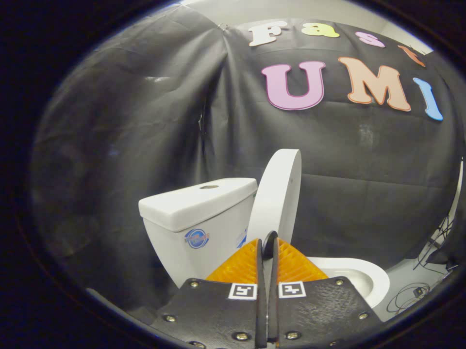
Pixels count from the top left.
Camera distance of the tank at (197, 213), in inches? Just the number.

9.4

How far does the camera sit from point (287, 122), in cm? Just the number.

66.9

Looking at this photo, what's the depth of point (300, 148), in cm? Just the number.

64.9

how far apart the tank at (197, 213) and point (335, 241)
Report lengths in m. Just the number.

0.694

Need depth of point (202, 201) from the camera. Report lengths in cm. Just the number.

25.1

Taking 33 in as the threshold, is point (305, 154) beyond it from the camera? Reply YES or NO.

NO.

